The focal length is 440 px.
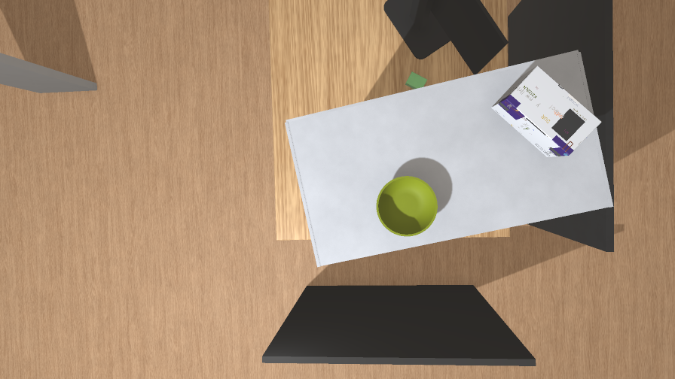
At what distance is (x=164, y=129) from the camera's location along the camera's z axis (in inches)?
84.60

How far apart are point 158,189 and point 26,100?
81.2cm

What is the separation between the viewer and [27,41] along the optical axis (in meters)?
2.20

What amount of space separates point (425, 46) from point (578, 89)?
80.6 centimetres

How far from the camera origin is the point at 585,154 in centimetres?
65.9

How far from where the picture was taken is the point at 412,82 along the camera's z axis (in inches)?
54.46

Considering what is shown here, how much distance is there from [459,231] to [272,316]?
1635mm

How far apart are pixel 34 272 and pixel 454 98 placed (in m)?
2.39

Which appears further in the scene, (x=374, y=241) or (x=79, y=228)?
(x=79, y=228)

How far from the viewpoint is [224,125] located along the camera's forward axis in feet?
6.96

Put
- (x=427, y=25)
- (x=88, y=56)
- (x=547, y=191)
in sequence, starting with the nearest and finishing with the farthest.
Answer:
(x=547, y=191) < (x=427, y=25) < (x=88, y=56)

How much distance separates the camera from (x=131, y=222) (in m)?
2.18

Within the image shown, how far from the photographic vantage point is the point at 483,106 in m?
0.67

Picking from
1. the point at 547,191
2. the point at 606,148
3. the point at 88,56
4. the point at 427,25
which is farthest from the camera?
the point at 88,56

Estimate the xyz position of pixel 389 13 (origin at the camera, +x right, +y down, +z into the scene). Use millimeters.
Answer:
(166, -559, 1404)

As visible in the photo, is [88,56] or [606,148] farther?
[88,56]

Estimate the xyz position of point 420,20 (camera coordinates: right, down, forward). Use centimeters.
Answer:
(24.8, -50.4, 131.7)

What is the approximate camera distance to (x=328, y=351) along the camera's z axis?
1.32m

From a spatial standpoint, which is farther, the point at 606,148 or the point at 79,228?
the point at 79,228

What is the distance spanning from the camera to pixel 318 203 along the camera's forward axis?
2.293ft

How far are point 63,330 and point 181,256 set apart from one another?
73.5 centimetres

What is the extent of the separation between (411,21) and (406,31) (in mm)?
34

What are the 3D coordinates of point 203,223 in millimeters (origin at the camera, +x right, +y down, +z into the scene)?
(-654, 167, 2150)
